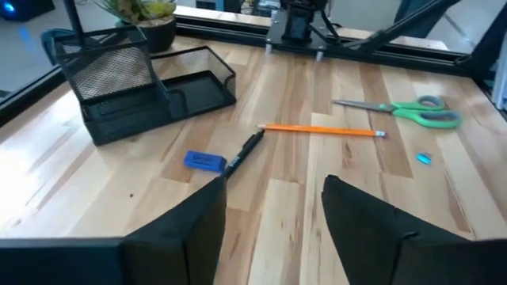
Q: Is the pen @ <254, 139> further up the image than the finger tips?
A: Yes.
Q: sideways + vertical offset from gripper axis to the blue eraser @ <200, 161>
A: 7.6 cm left, 6.6 cm down.
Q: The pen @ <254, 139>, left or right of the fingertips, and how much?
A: 1.2 cm left.
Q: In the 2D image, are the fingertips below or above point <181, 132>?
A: Below.
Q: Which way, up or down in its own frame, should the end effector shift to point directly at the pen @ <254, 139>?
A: Down.
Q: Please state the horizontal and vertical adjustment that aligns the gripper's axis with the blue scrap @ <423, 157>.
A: 21.1 cm right, 7.5 cm down.
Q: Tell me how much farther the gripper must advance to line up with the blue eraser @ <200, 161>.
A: 18.2 cm.
